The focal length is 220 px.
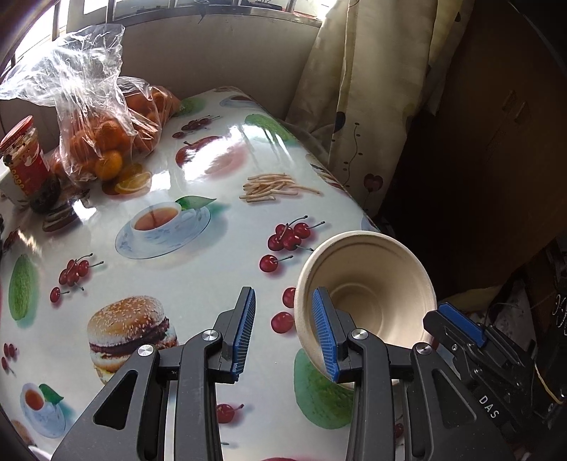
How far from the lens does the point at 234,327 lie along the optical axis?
0.08 m

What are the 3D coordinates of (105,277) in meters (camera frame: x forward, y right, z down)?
(0.159, -0.172, 0.039)

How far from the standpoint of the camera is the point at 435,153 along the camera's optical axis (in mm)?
598

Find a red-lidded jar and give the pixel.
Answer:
(23,159)

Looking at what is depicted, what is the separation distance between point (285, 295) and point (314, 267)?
5.1 cm

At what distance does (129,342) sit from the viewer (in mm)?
137

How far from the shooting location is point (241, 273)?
0.643 ft

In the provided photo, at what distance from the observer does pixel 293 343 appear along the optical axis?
6.76 inches

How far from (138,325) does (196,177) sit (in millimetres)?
181

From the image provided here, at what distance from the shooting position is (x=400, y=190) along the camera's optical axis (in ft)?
2.46

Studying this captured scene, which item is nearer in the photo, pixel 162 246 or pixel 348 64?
pixel 162 246

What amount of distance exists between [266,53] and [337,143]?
0.999 feet

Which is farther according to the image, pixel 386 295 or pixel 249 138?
pixel 249 138

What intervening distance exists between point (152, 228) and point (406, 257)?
25.2 cm

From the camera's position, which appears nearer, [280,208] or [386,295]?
[386,295]

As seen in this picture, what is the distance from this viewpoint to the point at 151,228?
0.652 feet

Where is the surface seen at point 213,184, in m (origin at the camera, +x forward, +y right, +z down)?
(0.245, -0.082, -0.064)

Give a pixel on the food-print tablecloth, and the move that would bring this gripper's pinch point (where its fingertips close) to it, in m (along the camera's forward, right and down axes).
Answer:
(198, 277), offset (0.055, -0.075, 0.000)

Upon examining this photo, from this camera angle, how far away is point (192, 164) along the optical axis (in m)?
0.26
